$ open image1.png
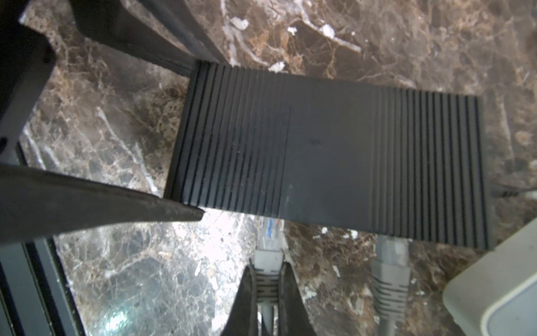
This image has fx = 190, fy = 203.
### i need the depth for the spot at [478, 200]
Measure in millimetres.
75 millimetres

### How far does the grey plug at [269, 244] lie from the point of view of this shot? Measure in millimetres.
87 millimetres

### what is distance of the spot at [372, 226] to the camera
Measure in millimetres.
77 millimetres

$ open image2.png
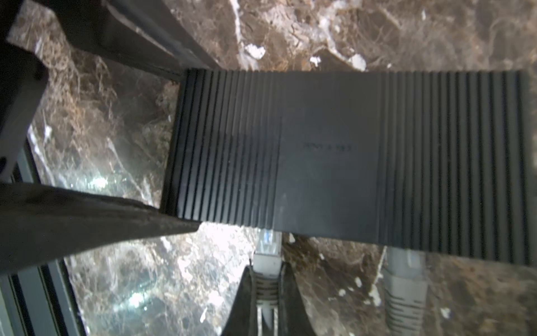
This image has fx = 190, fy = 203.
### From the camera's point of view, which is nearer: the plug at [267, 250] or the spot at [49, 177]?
The plug at [267, 250]

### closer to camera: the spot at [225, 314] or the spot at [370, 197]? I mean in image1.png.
The spot at [370, 197]

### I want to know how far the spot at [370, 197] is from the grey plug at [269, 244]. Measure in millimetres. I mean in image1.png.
48 millimetres

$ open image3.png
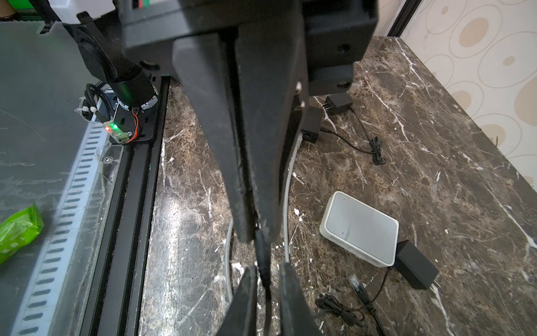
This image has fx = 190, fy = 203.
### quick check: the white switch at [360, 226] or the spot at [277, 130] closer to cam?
The spot at [277, 130]

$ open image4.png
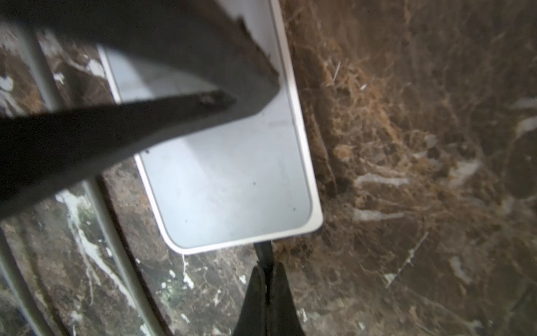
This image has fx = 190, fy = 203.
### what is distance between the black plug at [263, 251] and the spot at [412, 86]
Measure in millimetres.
96 millimetres

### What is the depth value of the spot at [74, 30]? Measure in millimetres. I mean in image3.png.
242 millimetres

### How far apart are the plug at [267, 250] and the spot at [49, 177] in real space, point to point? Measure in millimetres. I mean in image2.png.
171 millimetres

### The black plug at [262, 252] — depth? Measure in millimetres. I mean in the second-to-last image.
85 millimetres

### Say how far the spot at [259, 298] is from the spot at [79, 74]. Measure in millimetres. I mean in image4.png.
134 millimetres

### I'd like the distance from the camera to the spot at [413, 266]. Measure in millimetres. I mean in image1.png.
113 millimetres

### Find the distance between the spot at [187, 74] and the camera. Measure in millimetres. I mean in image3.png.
68 millimetres

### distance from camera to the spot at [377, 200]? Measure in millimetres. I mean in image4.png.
91 millimetres

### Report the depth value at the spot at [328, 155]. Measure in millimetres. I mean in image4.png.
90 millimetres

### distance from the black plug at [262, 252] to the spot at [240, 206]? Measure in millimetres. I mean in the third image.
23 millimetres

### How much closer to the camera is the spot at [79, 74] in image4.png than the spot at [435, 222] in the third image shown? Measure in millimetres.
221 millimetres

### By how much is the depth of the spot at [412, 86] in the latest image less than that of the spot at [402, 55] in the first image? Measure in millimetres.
37 millimetres

